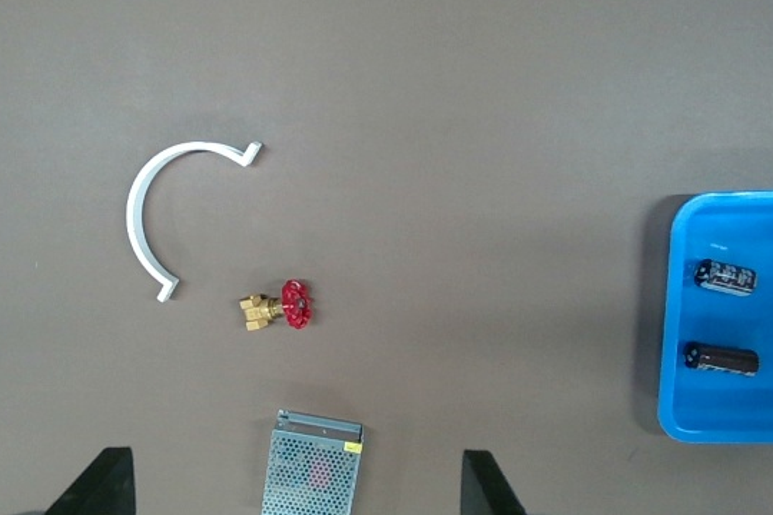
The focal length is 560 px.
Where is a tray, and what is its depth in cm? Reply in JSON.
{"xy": [679, 417], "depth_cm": 59.3}
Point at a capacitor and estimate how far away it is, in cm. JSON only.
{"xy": [717, 359], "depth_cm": 56.9}
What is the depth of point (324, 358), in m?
0.624
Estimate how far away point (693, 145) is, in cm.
56.4
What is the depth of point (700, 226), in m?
0.573
